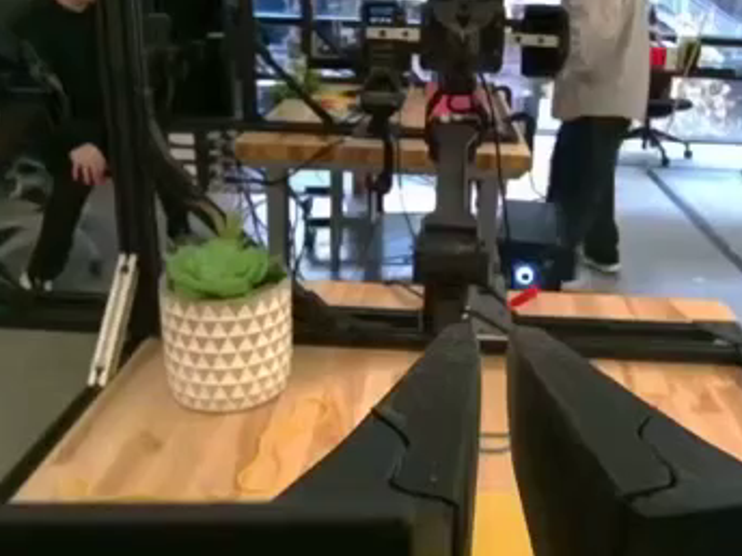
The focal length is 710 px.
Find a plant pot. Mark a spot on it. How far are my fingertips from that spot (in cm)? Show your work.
Where the fingertips would meet: pixel (507, 365), depth ≈ 10.9 cm
Plant pot: pixel (229, 335), depth ≈ 67.7 cm
Ahead = object depth - fingertip depth = 67.7 - 10.9 = 56.8 cm
Right of the fingertips ≈ -21.3 cm
Down from the fingertips ≈ 6.8 cm
Total distance = √(ahead² + right² + down²) = √(56.8² + (-21.3)² + 6.8²) = 61.0 cm
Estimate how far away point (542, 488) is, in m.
0.090
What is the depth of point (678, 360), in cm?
85.5
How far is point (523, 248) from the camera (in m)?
2.302
